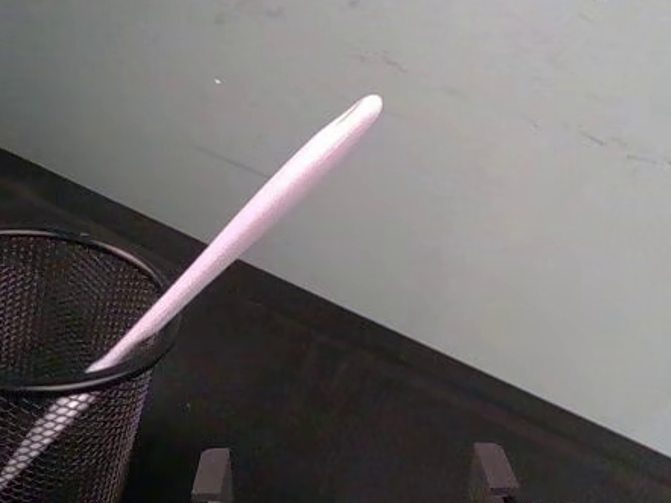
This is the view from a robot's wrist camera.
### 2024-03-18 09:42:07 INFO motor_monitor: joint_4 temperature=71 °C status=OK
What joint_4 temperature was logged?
71 °C

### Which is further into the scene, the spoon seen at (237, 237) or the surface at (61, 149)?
The surface at (61, 149).

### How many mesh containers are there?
Just one

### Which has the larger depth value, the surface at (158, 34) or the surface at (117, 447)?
The surface at (158, 34).

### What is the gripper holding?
The gripper isn't holding anything.

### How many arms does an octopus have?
Eight arms

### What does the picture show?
A long, pale, slender object leans out of a black mesh container on a dark surface, with a plain greyish-green wall behind.

